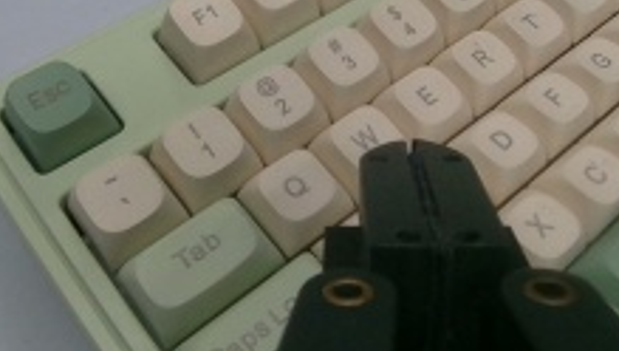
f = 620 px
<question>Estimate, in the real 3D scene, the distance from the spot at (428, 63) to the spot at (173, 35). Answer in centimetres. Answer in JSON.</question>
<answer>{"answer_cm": 6}</answer>
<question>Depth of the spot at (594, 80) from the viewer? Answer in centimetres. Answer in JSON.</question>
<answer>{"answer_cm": 14}</answer>
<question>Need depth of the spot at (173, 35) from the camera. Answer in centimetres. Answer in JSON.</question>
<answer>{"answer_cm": 14}</answer>
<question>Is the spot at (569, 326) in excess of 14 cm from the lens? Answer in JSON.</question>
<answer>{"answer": false}</answer>
